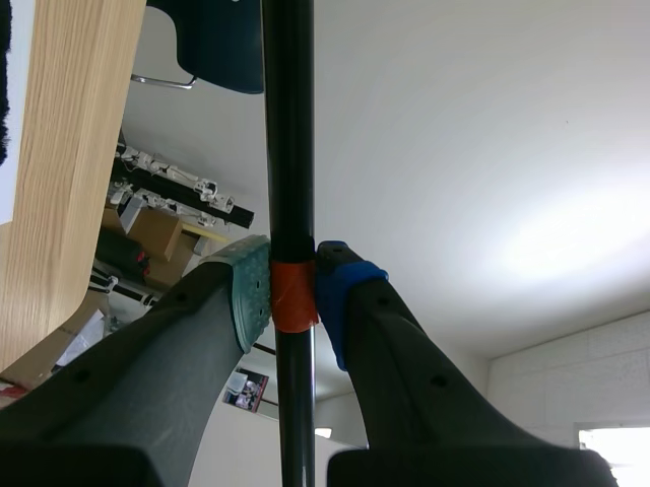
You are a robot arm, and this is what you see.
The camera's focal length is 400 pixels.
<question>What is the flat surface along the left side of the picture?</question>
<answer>It is a light wooden tabletop with a rounded corner.</answer>
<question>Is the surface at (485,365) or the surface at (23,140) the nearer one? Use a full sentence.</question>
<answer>Weighing the surface at (485,365) against the surface at (23,140) for camera distance, the nearer is the surface at (23,140).</answer>
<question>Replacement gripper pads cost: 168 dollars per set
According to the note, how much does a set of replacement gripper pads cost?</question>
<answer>168 dollars</answer>
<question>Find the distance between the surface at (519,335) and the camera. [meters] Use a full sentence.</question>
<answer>The surface at (519,335) is at a depth of 2.27 m.</answer>
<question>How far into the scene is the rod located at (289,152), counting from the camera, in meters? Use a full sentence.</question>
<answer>In this image, the depth of the rod located at (289,152) is roughly 0.11 m.</answer>
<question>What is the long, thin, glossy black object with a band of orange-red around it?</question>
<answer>A black rod or pole</answer>
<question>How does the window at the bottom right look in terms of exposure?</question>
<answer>It is overexposed and looks almost pure white.</answer>
